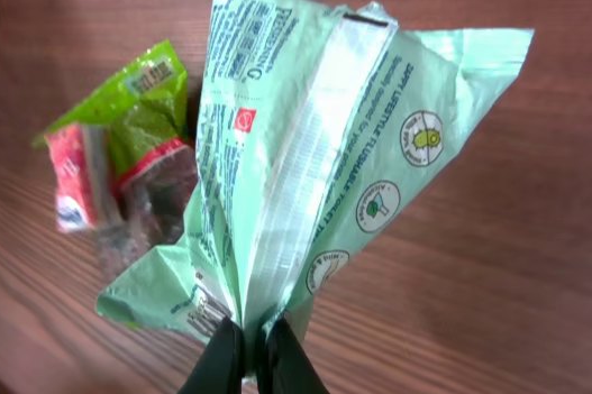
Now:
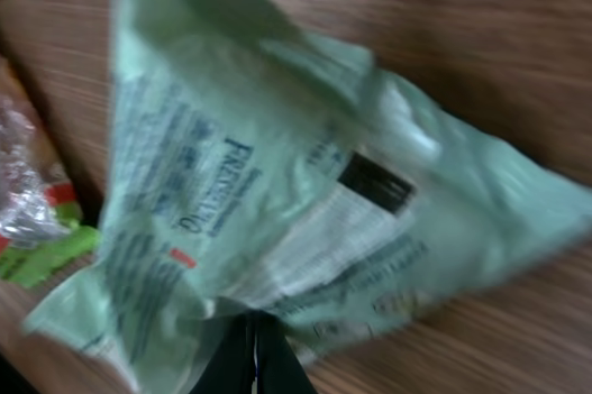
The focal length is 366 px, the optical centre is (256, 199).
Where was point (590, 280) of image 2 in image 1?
[562, 255]
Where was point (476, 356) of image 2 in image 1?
[519, 306]
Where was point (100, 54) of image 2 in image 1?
hidden
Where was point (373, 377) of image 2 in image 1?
[461, 336]
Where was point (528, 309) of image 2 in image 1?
[540, 274]
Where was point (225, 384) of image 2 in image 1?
on the gripper
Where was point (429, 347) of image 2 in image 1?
[494, 306]
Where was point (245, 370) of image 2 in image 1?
on the gripper
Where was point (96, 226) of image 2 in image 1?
hidden
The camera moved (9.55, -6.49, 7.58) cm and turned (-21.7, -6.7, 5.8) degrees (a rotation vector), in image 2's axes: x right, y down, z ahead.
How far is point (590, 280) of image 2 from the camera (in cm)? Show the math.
In image 1: (562, 255)
Lens distortion: small
Corrected for the turn = (562, 255) rotated by (21.7, 6.7, -5.8) degrees = (653, 74)
Shift in y = 74 − 280 = -206 px
Pixels from centre = 74 − 199 = -125 px
Depth = (focal length × move down − pixels from centre × move ahead) ÷ shift = (366 × (-6.49) − (-125) × 7.58) ÷ (-206) = (-2375.34 − (-947.5)) ÷ (-206) = -1427.84 ÷ (-206) = 6.9 cm
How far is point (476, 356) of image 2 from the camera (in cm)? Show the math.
In image 1: (519, 306)
Lens distortion: small
Corrected for the turn = (519, 306) rotated by (21.7, 6.7, -5.8) degrees = (585, 137)
Shift in y = 137 − 356 = -219 px
Pixels from centre = 137 − 199 = -62 px
Depth = (focal length × move down − pixels from centre × move ahead) ÷ shift = (366 × (-6.49) − (-62) × 7.58) ÷ (-219) = (-2375.34 − (-469.96)) ÷ (-219) = -1905.38 ÷ (-219) = 8.7 cm
